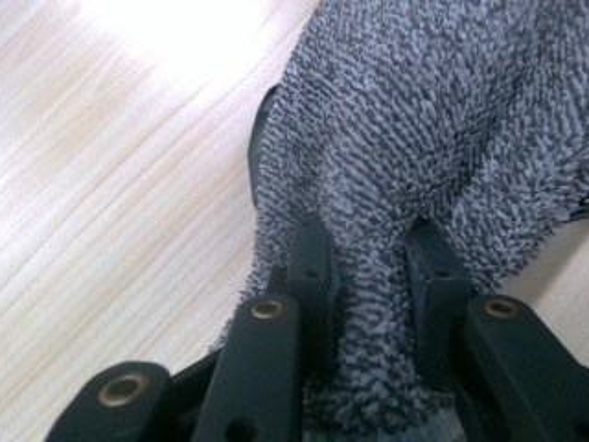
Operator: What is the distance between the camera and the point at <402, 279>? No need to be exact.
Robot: 9cm.
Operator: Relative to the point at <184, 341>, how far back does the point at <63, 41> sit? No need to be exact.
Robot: 9cm.
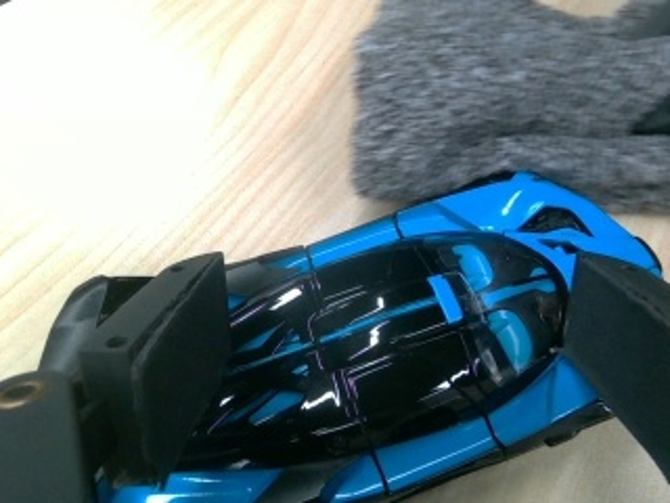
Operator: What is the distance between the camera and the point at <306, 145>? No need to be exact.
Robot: 16cm.
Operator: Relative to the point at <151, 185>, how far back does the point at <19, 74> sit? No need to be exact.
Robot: 4cm.
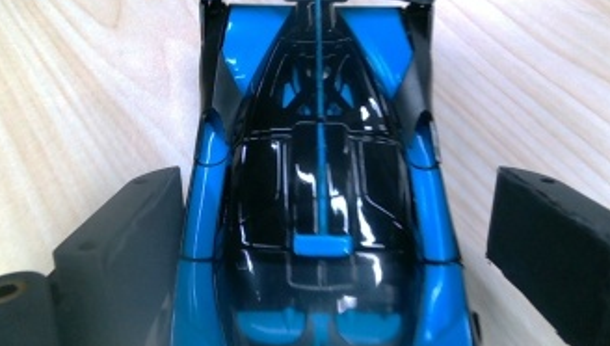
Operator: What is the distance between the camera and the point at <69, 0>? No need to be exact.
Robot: 16cm.
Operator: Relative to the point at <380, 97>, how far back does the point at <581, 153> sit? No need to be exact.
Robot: 4cm.
